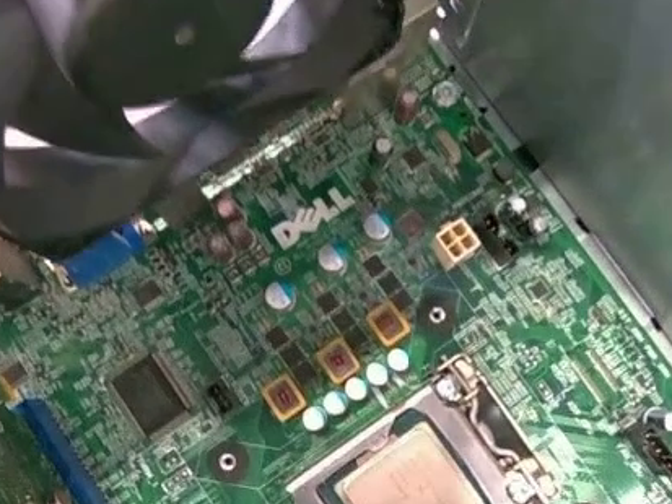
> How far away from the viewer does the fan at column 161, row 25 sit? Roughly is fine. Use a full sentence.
The camera is separated from the fan at column 161, row 25 by 101 mm.
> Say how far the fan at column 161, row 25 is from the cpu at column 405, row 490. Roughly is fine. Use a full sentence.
The distance separating the fan at column 161, row 25 and the cpu at column 405, row 490 is roughly 134 mm.
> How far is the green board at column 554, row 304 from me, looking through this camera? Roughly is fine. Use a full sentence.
The estimated depth of the green board at column 554, row 304 from the camera is 194 mm.
